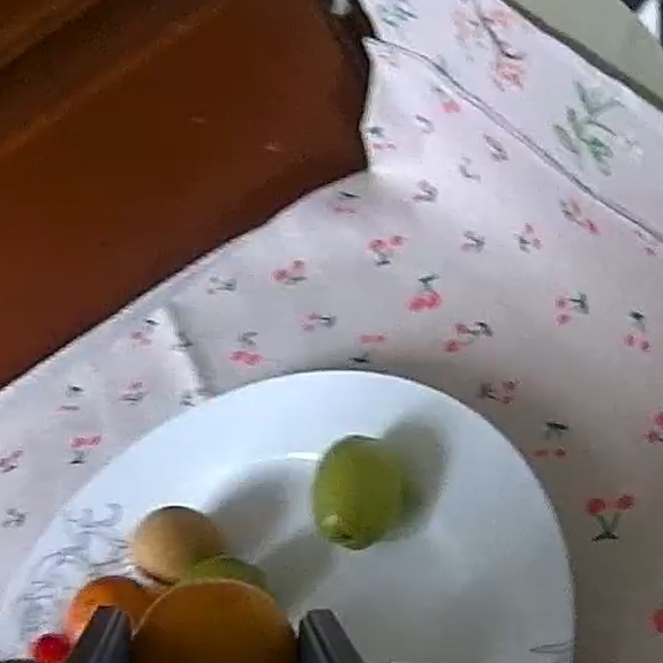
**Check whether the width of the green fruit seen at [358, 491] is under 4cm. Return a boolean.**
True

**Quick one: depth of the white plate? (in centimetres)**
23.1cm

